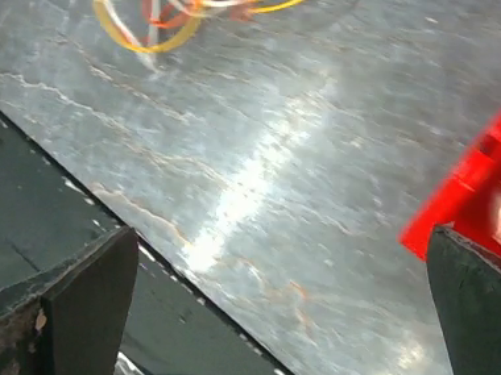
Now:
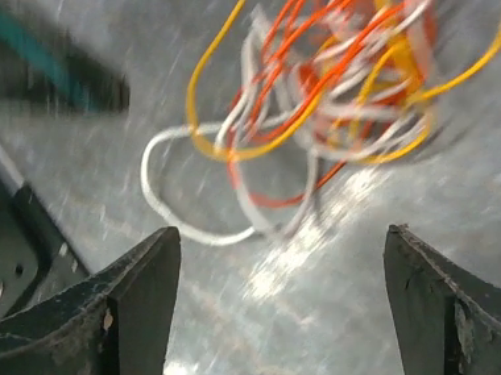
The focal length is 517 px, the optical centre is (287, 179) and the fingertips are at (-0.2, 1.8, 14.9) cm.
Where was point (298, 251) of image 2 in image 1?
[173, 69]
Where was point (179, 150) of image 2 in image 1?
[76, 15]
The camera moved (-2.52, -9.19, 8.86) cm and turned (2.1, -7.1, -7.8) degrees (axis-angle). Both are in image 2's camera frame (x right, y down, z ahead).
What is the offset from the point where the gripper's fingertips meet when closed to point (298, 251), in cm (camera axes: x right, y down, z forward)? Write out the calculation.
Same point in image 1: (173, 69)
Lens distortion: small
Corrected for the turn = (173, 69) rotated by (-2.1, 7.1, 7.8) degrees = (253, 81)
Disparity in y = 81 - 251 = -170 px
Pixels from centre = 81 - 179 = -98 px
Depth = (focal length × move down - pixels from centre × move ahead) / disparity = (517 × (-9.19) - (-98) × 8.86) / (-170) = (-4751.23 - (-868.28)) / (-170) = -3882.95 / (-170) = 22.8 cm
Right of the camera = (x - centre x) × depth / focal length = (298 - 287) × 22.8 / 517 = 0.5 cm
Down from the camera = (y - centre y) × depth / focal length = (251 - 179) × 22.8 / 517 = 3.2 cm
From the fingertips = (right, down, depth) - fingertips = (0.5, 3.2, 22.8) - (-0.2, 1.8, 14.9) = (0.7, 1.4, 7.9) cm
Between the fingers? no
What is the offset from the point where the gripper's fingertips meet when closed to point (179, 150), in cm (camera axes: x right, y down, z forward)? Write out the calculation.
Same point in image 1: (76, 15)
Lens distortion: small
Corrected for the turn = (76, 15) rotated by (-2.1, 7.1, 7.8) degrees = (171, 20)
Disparity in y = 20 - 150 = -130 px
Pixels from centre = 20 - 179 = -159 px
Depth = (focal length × move down - pixels from centre × move ahead) / disparity = (517 × (-9.19) - (-159) × 8.86) / (-130) = (-4751.23 - (-1408.74)) / (-130) = -3342.49 / (-130) = 25.7 cm
Right of the camera = (x - centre x) × depth / focal length = (179 - 287) × 25.7 / 517 = -5.4 cm
Down from the camera = (y - centre y) × depth / focal length = (150 - 179) × 25.7 / 517 = -1.4 cm
From the fingertips = (right, down, depth) - fingertips = (-5.4, -1.4, 25.7) - (-0.2, 1.8, 14.9) = (-5.2, -3.2, 10.8) cm
Between the fingers? no
